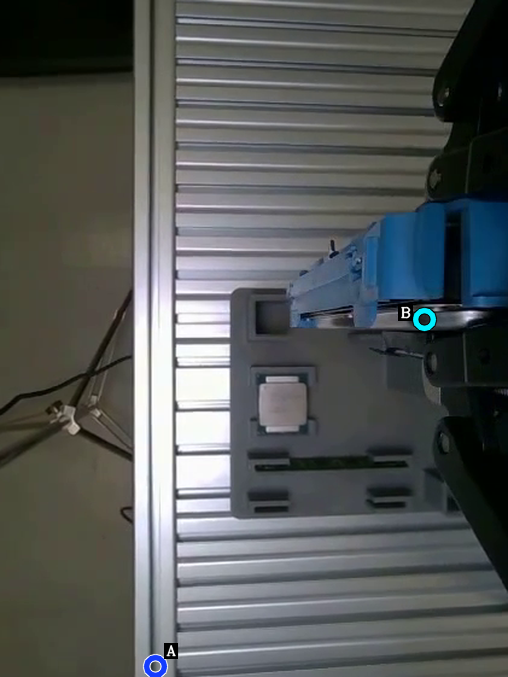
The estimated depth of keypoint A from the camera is 42.9 cm.
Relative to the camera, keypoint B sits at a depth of 11.8 cm.
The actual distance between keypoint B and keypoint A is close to 45.0 cm.
